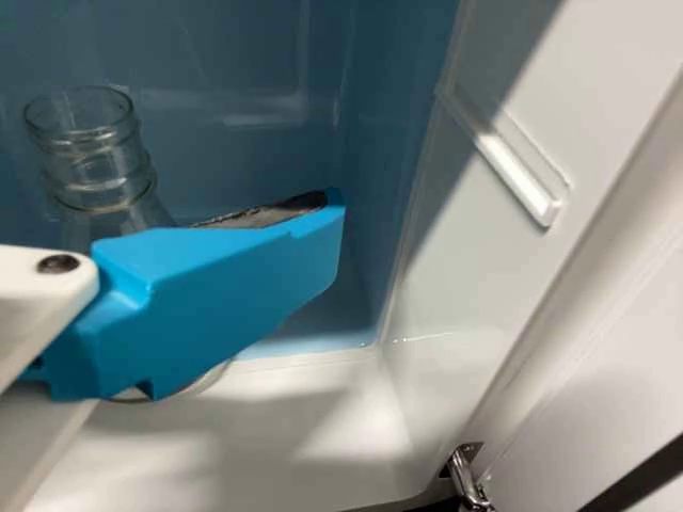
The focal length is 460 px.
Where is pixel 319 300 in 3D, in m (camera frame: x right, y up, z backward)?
(-0.011, -0.027, -0.293)

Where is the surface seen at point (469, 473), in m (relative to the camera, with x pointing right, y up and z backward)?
(0.053, -0.088, -0.190)

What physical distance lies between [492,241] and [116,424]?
19.8 centimetres

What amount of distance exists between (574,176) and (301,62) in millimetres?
216

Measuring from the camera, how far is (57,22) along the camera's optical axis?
0.774 feet

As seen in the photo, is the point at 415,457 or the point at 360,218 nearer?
the point at 415,457

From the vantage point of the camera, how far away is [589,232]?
0.339 feet

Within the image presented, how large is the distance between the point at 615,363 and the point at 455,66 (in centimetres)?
9.9

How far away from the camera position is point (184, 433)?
22.8 centimetres

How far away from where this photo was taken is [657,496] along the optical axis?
0.392 feet

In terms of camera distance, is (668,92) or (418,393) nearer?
(668,92)

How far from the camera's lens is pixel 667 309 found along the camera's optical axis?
0.335 ft

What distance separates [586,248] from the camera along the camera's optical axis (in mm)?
107

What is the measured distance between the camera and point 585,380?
0.127 m

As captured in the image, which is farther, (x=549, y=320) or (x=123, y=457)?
(x=123, y=457)

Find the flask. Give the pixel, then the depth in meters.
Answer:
(91, 150), 0.156 meters

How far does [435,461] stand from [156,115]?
246 mm

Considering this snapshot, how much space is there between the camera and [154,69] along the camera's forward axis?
0.872ft
